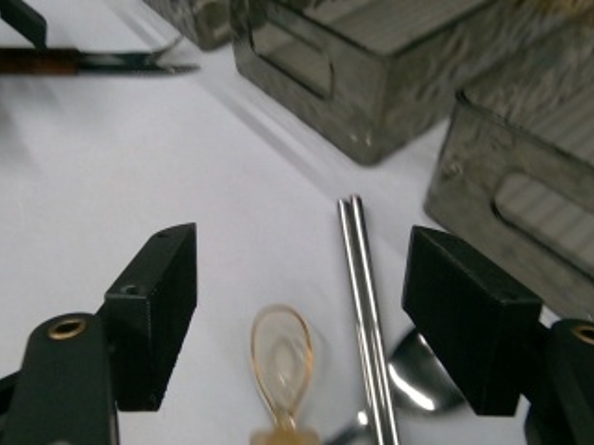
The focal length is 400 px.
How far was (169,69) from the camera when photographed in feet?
1.064

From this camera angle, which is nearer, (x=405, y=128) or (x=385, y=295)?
(x=385, y=295)

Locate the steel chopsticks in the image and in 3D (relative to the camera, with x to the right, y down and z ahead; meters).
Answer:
(366, 297), at (0.033, 0.036, 0.199)

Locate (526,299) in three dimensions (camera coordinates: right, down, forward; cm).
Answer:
(3.9, 1.3, 7.2)

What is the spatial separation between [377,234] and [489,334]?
15.2 cm

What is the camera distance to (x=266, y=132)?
0.911ft

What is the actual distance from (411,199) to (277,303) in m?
0.100

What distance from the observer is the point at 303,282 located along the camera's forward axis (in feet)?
0.683

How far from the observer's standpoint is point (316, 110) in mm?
260

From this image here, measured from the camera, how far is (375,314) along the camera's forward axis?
0.635 feet

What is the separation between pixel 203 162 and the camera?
26.3 centimetres

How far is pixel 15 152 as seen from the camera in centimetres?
27.7

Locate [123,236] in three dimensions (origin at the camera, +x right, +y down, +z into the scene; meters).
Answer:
(-0.102, 0.008, 0.229)

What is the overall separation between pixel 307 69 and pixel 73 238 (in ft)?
0.566

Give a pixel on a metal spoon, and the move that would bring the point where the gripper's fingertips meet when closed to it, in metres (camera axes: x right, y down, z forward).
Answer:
(411, 377), offset (0.049, 0.059, 0.061)

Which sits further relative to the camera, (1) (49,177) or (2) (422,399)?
(1) (49,177)

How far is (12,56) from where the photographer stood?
33.4cm

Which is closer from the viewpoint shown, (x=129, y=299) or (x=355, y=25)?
(x=129, y=299)

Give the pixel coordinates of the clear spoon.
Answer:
(283, 356)

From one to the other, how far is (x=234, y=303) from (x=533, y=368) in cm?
15.0
